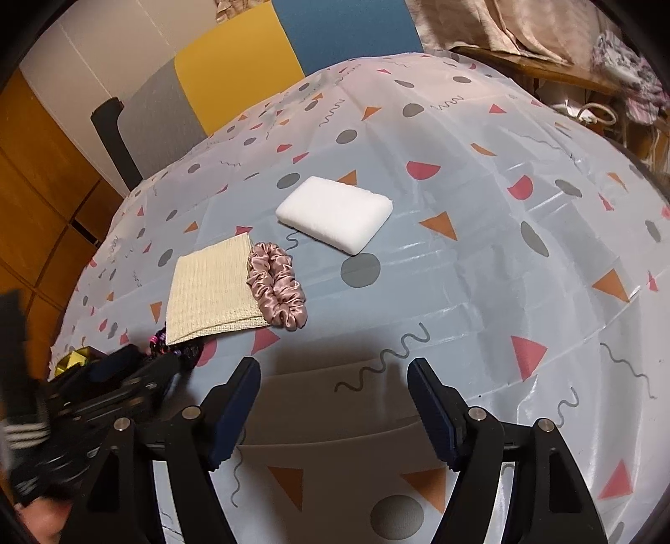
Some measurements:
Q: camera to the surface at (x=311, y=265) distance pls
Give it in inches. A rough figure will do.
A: 8 in
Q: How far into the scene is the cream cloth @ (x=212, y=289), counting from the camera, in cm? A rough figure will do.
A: 19 cm
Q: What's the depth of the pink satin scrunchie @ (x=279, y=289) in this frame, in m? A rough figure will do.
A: 0.18 m
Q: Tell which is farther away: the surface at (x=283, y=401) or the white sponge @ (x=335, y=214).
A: The white sponge @ (x=335, y=214)
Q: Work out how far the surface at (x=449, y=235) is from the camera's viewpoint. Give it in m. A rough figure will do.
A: 0.18 m
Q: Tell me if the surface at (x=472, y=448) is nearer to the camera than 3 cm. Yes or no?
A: No
